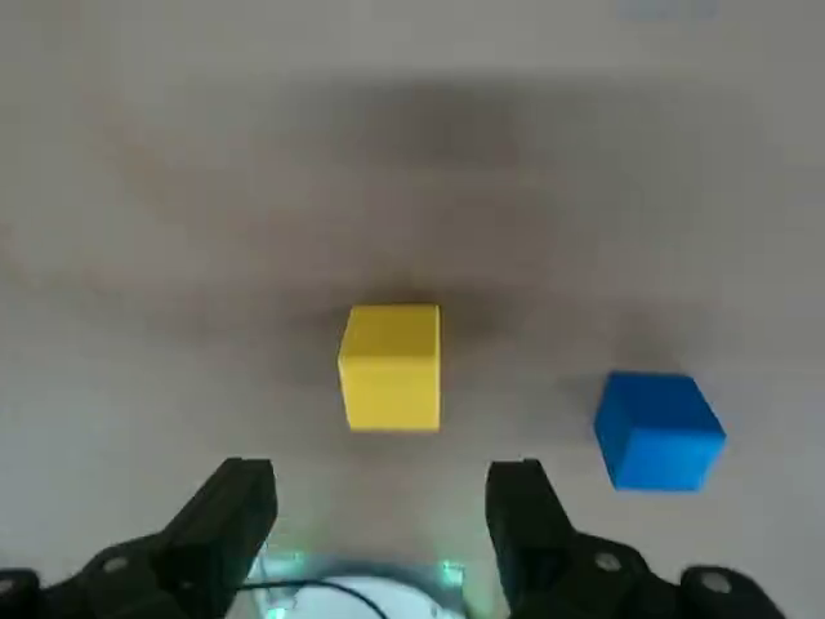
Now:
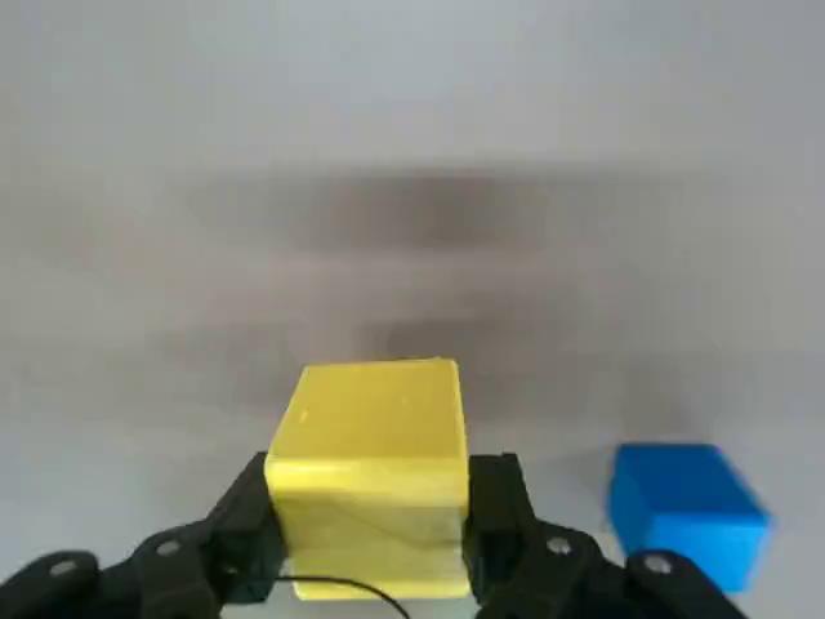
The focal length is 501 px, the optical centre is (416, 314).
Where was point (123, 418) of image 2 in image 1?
[180, 334]
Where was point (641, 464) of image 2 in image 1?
[627, 391]
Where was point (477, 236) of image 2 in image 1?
[505, 189]
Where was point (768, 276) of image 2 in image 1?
[755, 236]
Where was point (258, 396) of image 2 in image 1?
[301, 320]
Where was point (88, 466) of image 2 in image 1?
[148, 373]
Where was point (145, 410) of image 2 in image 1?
[199, 328]
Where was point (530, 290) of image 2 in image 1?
[547, 239]
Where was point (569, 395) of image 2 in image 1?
[571, 330]
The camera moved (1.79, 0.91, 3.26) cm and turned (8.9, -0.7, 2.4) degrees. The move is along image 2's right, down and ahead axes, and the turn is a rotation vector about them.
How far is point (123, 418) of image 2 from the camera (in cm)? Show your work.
Match in image 1: (180, 334)
Lens distortion: small
Without the rotation = (180, 334) rotated by (-8.9, 0.7, -2.4) degrees = (186, 423)
Shift in x = 186 - 123 = 63 px
Pixels from centre = 186 - 416 = -230 px
Depth = (focal length · move right - pixels from centre · move ahead) / shift = (501 · 1.79 - (-230) · 3.26) / 63 = (896.79 - (-749.8)) / 63 = 1646.59 / 63 = 26.1 cm
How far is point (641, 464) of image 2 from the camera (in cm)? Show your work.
Match in image 1: (627, 391)
Lens distortion: small
Without the rotation = (627, 391) rotated by (-8.9, 0.7, -2.4) degrees = (647, 464)
Shift in x = 647 - 641 = 6 px, too small to triangulate
Depth ≈ 23.9 cm
